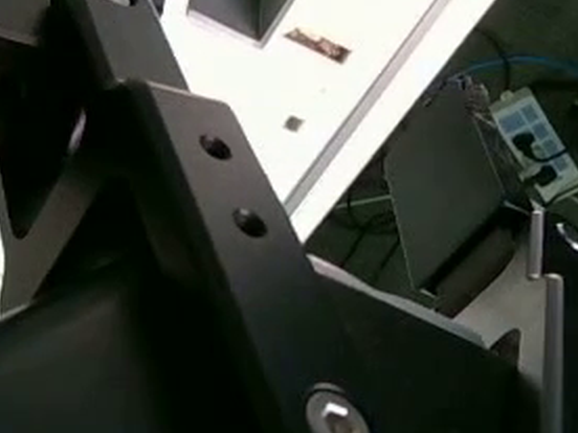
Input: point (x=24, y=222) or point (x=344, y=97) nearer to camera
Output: point (x=24, y=222)
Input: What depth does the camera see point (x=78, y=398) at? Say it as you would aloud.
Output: sixty-eight millimetres
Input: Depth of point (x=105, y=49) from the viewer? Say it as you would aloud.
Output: ninety-nine millimetres
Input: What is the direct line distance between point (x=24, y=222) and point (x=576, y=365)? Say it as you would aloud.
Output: seventy-one millimetres
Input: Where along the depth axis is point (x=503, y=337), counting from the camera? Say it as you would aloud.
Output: one hundred ten millimetres
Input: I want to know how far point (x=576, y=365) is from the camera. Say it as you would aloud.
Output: ninety-seven millimetres
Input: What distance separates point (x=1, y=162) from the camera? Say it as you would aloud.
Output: one hundred ten millimetres
